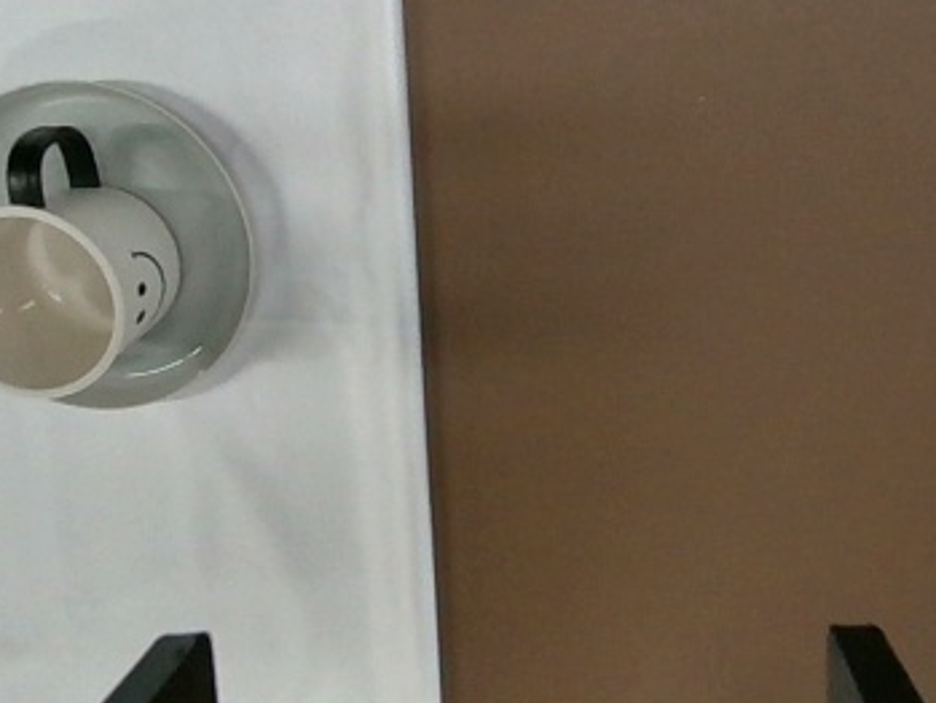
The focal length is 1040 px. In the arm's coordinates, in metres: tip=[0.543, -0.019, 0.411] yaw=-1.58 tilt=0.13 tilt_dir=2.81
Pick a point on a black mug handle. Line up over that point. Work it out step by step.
Black mug handle: at (28, 151)
Going straight down, the gripper lands at: (595, 197)
Gap right in the picture ≈ -0.273 m
Gap up in the picture ≈ 0.035 m
Picture right, in the arm's axes = (cos(yaw), sin(yaw)) = (cos(-1.58), sin(-1.58)) = (-0.009, -1.000)
Picture up, in the arm's axes = (-sin(yaw), cos(yaw)) = (1.000, -0.009)
Move = gap right · picture right + gap up · picture up = -0.273 · (-0.009, -1.000) + 0.035 · (1.000, -0.009) = (0.037, 0.273) m
Target = tip + move = (0.543, -0.019) + (0.037, 0.273) = (0.580, 0.254) m
Distance to move = √(0.037² + 0.273²) = 0.275 m
Lined up before the move (within 0.02 m)? 0.275 ≥ 0.02, so no
